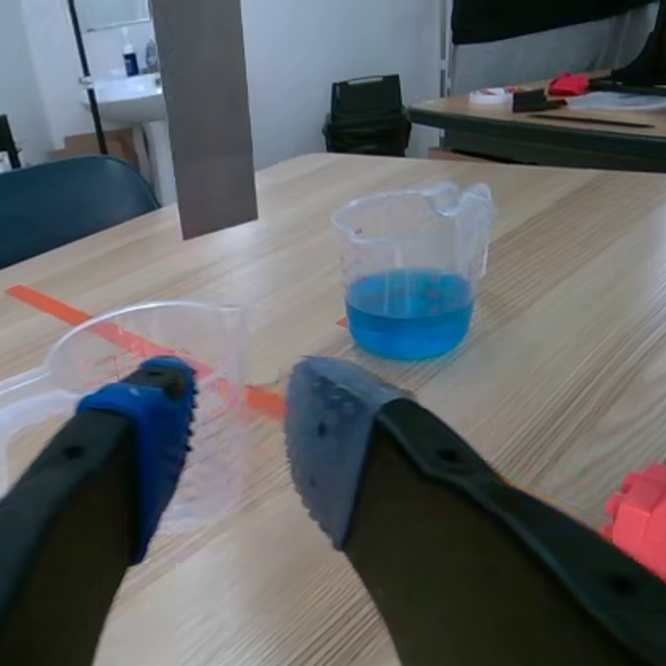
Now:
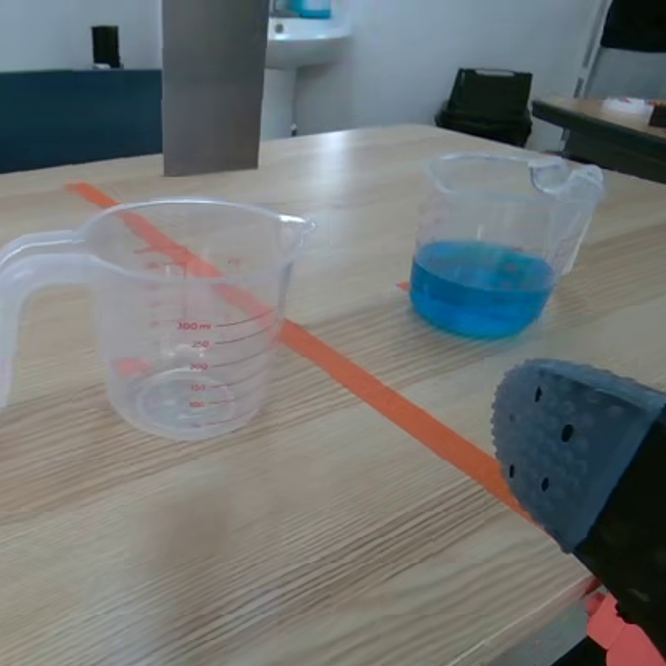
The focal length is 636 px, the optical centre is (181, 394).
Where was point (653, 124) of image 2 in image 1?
[517, 110]
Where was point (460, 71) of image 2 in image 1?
[334, 85]
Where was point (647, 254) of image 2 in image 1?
[546, 239]
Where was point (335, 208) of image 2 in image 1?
[262, 257]
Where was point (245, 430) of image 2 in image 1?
[238, 505]
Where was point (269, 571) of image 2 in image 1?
[299, 641]
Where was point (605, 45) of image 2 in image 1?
[457, 43]
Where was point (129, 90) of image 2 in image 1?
[38, 187]
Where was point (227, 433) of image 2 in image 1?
[223, 513]
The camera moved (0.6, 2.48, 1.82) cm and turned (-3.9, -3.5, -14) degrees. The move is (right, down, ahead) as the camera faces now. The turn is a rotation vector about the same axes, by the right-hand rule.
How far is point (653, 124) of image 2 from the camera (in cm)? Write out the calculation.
Match in image 1: (517, 110)
Lens distortion: too large to triangulate
Depth by eye ~ 85.0 cm
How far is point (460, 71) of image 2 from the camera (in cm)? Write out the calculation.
Match in image 1: (334, 85)
Lens distortion: small
With the camera's turn undone = (334, 85) rotated by (3.9, 3.5, 14) degrees = (462, 77)
Shift in y = 77 - 71 = 6 px, too small to triangulate
Depth by eye ~ 242.2 cm
